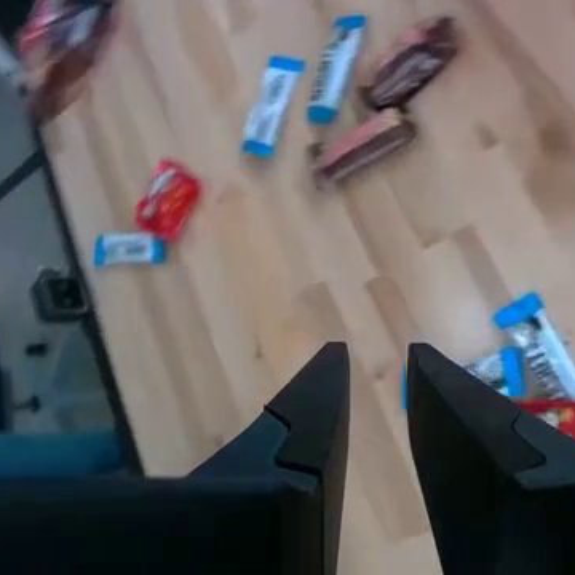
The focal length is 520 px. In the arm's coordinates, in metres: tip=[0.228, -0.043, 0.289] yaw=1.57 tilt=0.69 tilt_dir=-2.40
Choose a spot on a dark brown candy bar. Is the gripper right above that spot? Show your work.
Dark brown candy bar: at (417, 56)
Going straight down, the gripper lands at: (559, 359)
Error right in the image ≈ -0.088 m
Error up in the image ≈ 0.234 m
Image right, in the arm's axes = (cos(yaw), sin(yaw)) = (cos(1.57), sin(1.57)) = (0.001, 1.000)
Image up, in the arm's axes = (-sin(yaw), cos(yaw)) = (-1.000, 0.001)
Move = error right * image right + error up * image up = -0.088 * (0.001, 1.000) + 0.234 * (-1.000, 0.001) = (-0.234, -0.088) m
Target = tip + move = (0.228, -0.043) + (-0.234, -0.088) = (-0.006, -0.131) m
Distance to move = sqrt((-0.234)^2 + (-0.088)^2) = 0.250 m
Lined up (within 0.02 m)? 0.250 >= 0.02, so no
